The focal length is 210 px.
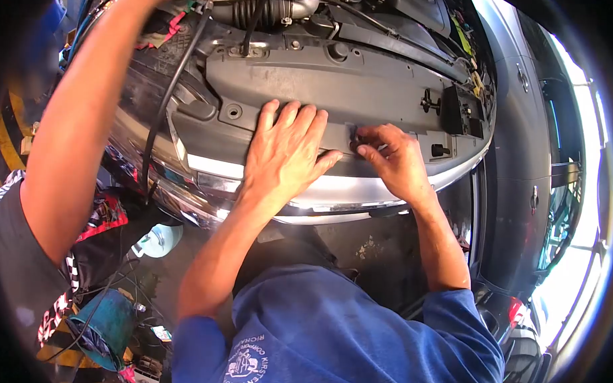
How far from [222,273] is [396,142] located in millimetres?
291

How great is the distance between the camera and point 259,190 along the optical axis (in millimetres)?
246

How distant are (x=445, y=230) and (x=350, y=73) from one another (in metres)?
0.30

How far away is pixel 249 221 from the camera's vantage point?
242mm

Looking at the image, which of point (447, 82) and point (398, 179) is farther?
point (447, 82)

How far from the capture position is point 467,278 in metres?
0.26

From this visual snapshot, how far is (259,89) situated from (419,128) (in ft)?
1.21

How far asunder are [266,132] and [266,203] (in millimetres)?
85

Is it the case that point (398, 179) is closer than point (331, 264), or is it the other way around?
point (398, 179)

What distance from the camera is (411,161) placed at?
0.24 metres

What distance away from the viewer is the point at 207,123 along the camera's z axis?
0.742ft

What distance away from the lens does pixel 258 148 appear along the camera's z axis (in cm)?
24.1

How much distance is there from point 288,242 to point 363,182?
1.136ft

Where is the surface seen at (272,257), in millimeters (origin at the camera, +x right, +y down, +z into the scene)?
(-96, 189, 559)

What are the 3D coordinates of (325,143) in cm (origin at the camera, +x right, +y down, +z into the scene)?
(2.8, -7.0, 28.8)

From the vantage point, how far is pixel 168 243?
0.80 m

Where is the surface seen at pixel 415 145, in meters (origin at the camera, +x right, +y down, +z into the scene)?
(0.149, -0.062, 0.247)

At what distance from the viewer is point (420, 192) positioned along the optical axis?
0.26 meters

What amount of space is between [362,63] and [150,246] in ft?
3.42

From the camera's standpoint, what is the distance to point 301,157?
0.806ft
